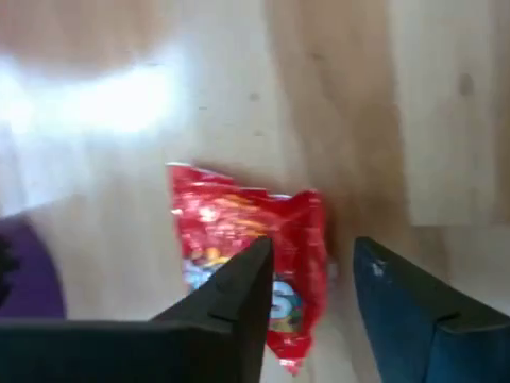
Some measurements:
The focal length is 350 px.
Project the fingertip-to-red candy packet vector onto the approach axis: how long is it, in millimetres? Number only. 26
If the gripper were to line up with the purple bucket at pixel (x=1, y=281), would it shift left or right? left
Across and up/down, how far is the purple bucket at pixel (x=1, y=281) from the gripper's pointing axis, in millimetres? 190 left, then 69 down
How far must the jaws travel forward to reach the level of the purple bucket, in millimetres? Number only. 86
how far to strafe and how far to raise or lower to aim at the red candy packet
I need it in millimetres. 33 left, then 3 up
